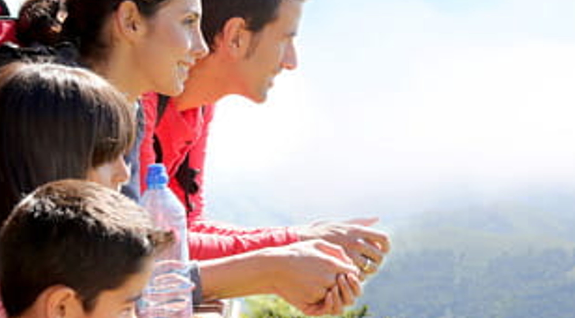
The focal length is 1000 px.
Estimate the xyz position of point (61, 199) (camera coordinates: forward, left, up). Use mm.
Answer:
(2026, 458, -83)

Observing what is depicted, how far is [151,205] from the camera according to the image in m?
2.97

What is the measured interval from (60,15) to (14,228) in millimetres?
1047

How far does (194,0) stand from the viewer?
3267 mm

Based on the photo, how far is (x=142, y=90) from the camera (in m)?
3.14

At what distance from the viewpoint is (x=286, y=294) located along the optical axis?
2997 millimetres

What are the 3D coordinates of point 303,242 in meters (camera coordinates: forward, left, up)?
(3.10, -0.05, -0.26)

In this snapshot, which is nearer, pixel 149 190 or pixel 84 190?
pixel 84 190

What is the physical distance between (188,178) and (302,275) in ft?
3.89

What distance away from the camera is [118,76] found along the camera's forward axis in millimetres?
3041

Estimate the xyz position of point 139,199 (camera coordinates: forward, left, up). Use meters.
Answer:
(2.99, 0.44, -0.12)

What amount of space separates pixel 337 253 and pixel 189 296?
55 centimetres

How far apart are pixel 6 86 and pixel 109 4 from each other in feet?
2.66

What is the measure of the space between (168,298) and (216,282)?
190 millimetres

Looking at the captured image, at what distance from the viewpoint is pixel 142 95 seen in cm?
355

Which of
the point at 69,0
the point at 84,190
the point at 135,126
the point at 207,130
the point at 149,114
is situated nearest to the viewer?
the point at 84,190

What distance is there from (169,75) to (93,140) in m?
0.90

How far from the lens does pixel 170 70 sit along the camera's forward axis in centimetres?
317

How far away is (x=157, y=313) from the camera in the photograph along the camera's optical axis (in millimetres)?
2738

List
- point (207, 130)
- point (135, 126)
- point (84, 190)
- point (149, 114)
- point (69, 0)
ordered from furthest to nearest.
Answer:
point (207, 130)
point (149, 114)
point (69, 0)
point (135, 126)
point (84, 190)

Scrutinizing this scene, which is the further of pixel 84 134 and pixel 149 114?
pixel 149 114

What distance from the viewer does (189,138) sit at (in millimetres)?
3886

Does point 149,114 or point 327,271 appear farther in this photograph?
point 149,114
